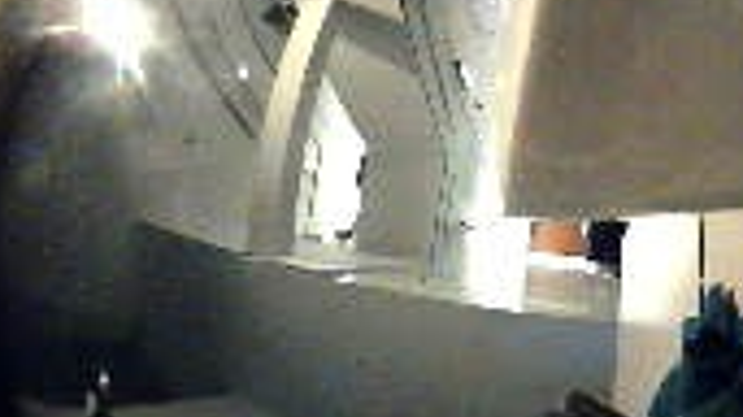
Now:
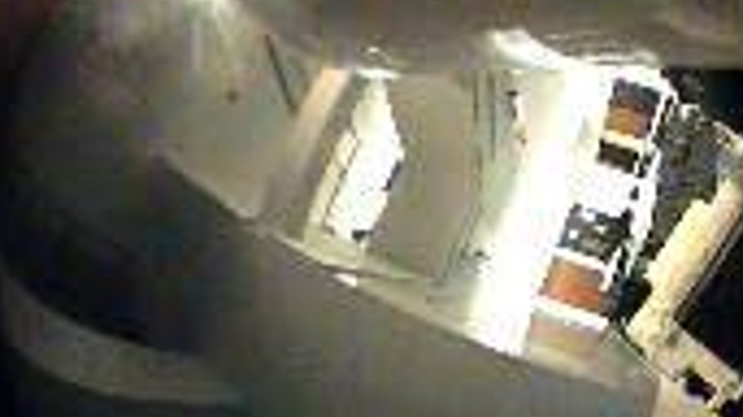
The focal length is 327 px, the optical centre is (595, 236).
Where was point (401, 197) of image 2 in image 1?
[375, 189]
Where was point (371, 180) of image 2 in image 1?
[341, 180]
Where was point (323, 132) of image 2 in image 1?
[287, 150]
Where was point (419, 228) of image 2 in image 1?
[398, 214]
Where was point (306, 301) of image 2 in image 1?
[310, 311]
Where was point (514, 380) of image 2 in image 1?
[512, 330]
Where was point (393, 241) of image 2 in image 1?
[376, 232]
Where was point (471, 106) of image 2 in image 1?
[420, 87]
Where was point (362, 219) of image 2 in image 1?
[342, 219]
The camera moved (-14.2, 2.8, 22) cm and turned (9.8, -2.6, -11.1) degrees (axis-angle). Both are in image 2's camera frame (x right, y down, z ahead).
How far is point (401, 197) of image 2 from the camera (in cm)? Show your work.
Same point in image 1: (375, 189)
Lens distortion: too large to triangulate
Depth by eye ≈ 381.7 cm
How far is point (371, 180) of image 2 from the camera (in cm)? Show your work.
Same point in image 1: (341, 180)
Lens distortion: too large to triangulate
Depth by eye ≈ 428.5 cm
